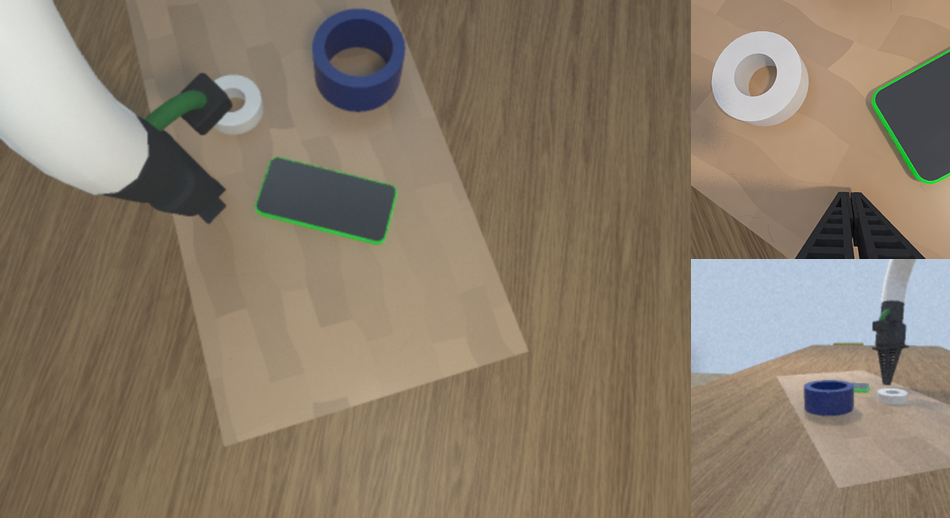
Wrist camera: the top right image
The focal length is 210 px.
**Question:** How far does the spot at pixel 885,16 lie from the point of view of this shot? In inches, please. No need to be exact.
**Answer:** 6

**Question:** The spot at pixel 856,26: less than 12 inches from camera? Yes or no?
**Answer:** yes

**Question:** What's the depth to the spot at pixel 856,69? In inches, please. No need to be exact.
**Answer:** 6

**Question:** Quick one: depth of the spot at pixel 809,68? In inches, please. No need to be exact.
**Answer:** 6

